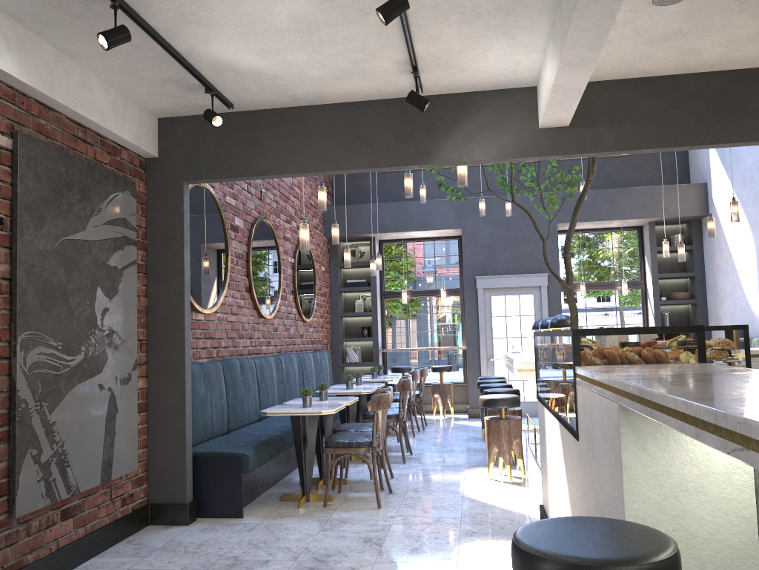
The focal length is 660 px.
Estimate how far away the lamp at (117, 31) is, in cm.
319.9
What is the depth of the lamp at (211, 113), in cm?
437.9
